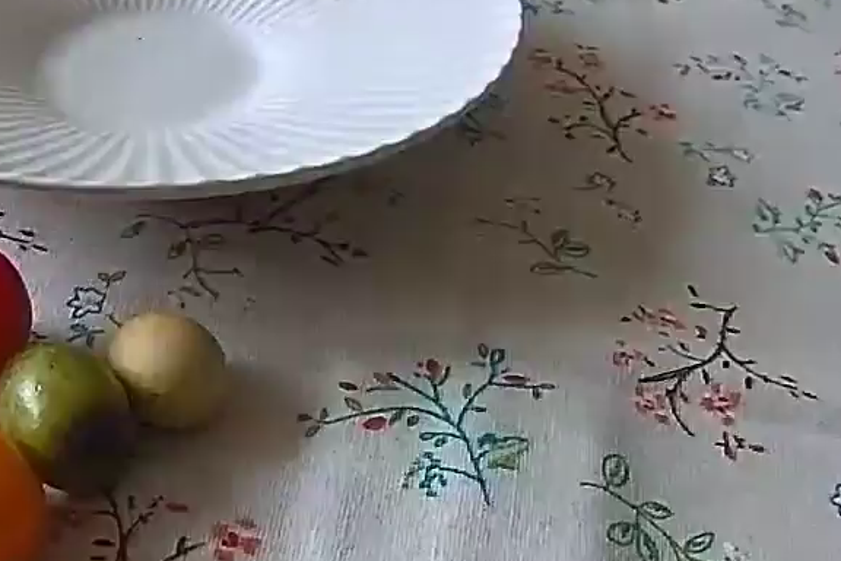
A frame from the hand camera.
Is the claim 'the white ribbed plate located at 133,12 is not on the right side of the photo' correct?
yes
If you counted objects on each side of the photo's vertical midline, which side's count, left or right, would leave out the green fruit located at 60,401?
right
